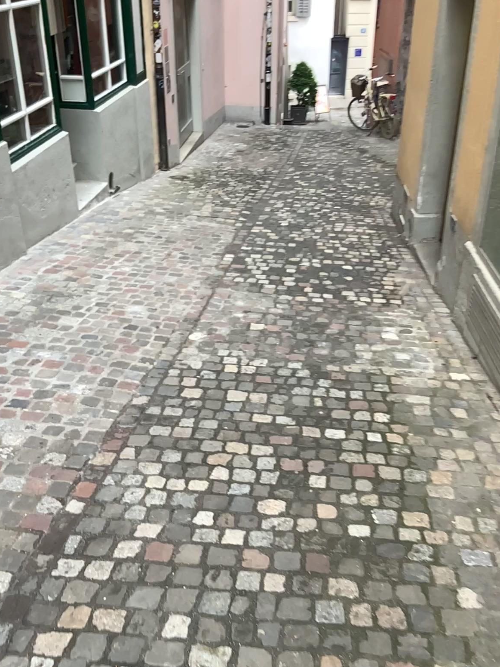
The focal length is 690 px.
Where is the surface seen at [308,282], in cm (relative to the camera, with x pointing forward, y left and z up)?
(486, -41, 36)

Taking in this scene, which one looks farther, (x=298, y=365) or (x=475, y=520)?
(x=298, y=365)

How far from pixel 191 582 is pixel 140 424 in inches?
41.2

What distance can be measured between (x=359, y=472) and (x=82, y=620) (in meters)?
1.25

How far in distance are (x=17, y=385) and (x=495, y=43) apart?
3115mm

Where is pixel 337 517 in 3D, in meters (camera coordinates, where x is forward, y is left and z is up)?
(2.52, -0.32, -0.68)

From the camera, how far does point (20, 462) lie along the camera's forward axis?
2.79 metres

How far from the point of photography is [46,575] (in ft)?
7.24

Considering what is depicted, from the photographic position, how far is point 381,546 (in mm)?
2373

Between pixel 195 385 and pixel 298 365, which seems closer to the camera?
pixel 195 385

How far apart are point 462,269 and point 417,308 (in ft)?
1.41

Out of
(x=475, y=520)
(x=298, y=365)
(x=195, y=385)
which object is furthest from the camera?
(x=298, y=365)

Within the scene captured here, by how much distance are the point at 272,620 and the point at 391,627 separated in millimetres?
359

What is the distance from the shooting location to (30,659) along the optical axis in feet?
6.25

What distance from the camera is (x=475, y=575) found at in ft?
7.39

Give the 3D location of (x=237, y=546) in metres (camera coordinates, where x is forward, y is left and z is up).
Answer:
(2.36, 0.04, -0.74)

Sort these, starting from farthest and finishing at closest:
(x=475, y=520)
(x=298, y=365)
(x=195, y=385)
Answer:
(x=298, y=365), (x=195, y=385), (x=475, y=520)

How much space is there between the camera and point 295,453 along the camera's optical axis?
2927mm

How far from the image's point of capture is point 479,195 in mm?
4089

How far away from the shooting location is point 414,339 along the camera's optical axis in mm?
4063

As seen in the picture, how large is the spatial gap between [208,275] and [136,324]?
915 millimetres

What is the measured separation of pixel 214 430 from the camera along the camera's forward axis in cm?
309

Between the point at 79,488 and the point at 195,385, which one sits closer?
the point at 79,488
